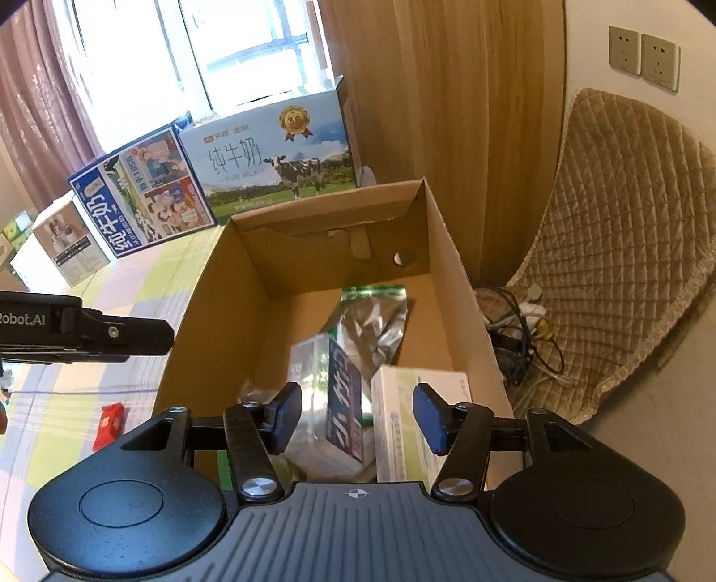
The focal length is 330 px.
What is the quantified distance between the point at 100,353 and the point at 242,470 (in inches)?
3.68

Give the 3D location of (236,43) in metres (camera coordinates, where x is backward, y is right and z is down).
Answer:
(-2.006, -1.000, -2.227)

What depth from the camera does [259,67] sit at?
2.190m

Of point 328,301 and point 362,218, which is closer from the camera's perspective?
point 362,218

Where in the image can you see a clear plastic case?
(327, 394)

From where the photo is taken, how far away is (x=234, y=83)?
221.4cm

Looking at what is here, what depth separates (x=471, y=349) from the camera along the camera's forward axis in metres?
0.216

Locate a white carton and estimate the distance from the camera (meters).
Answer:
(403,425), 0.201 meters

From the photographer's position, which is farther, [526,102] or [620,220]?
[526,102]

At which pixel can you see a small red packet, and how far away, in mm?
(110, 423), 308 mm

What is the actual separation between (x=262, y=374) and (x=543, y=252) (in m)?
0.656

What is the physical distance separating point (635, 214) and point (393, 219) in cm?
40.6

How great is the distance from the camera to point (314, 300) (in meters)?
0.402

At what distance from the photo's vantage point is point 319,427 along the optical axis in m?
0.179

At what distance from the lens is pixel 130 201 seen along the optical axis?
0.503m

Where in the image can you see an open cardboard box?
(452, 269)

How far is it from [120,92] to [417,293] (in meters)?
2.129

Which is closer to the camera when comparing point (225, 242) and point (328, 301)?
point (225, 242)

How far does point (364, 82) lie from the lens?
50.3 centimetres

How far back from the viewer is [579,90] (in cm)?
42.3

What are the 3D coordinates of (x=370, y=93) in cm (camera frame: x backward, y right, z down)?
(-52.0, 2.6, -39.5)
